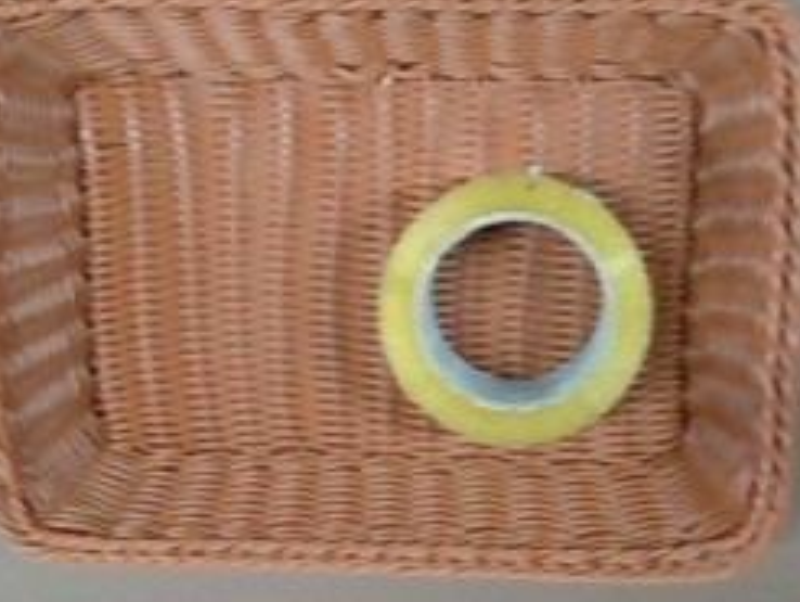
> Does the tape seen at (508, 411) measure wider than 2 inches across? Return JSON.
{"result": true}
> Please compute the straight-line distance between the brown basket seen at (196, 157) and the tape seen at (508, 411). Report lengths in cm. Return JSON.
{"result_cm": 18.0}
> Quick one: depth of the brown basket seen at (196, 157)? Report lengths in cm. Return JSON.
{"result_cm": 56.2}
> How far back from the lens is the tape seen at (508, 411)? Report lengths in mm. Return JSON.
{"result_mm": 531}
